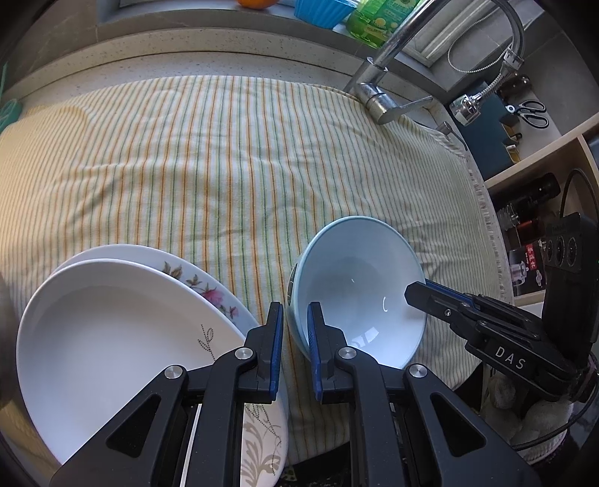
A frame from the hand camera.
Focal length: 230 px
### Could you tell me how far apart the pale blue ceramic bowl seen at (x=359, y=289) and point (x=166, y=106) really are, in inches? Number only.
10.1

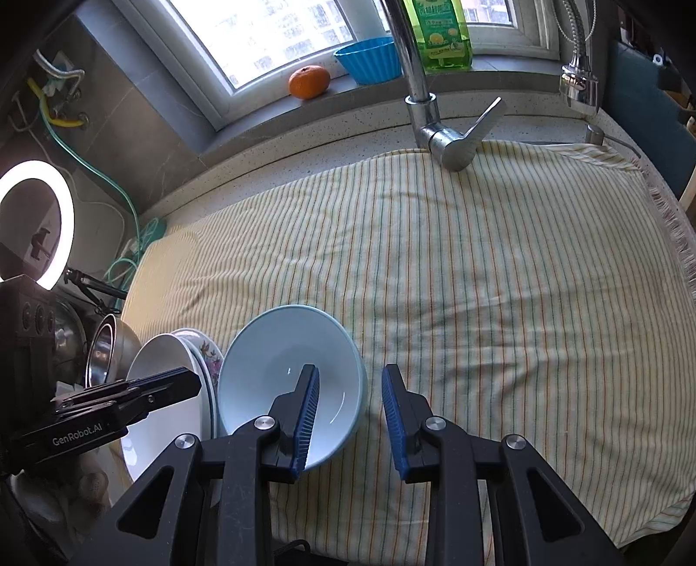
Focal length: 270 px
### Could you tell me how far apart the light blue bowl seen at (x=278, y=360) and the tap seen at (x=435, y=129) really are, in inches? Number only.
10.9

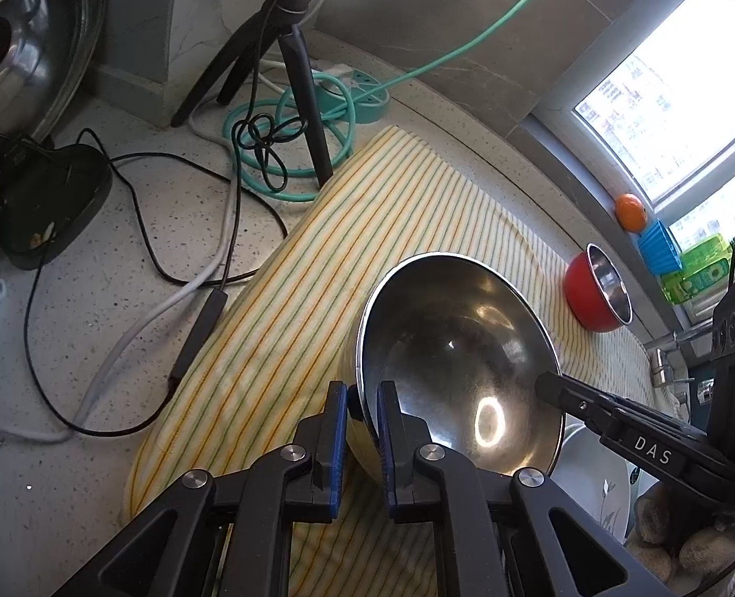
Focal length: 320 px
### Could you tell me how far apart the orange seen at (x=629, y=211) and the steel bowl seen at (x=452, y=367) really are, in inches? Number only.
20.3

